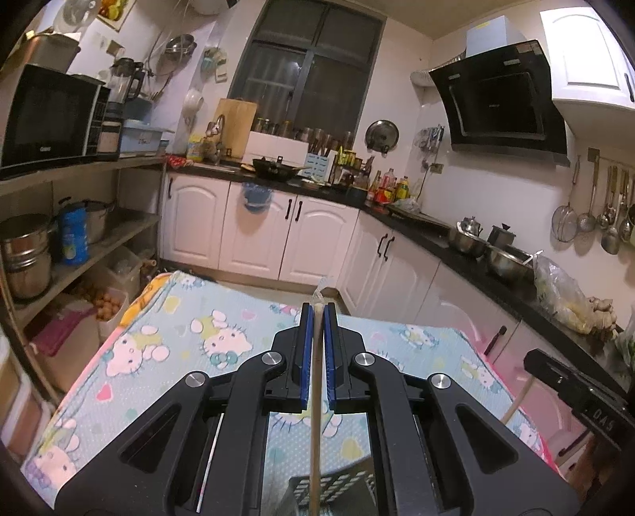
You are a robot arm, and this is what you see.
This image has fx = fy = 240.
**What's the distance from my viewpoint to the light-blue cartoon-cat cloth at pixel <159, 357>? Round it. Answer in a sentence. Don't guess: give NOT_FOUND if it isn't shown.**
It's about 0.3 m away.

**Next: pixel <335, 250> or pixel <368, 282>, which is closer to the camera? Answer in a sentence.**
That would be pixel <368, 282>.

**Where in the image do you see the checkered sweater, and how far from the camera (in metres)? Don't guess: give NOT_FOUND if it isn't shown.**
NOT_FOUND

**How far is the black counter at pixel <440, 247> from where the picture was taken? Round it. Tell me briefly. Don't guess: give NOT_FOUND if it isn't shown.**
Estimated at 0.8 m.

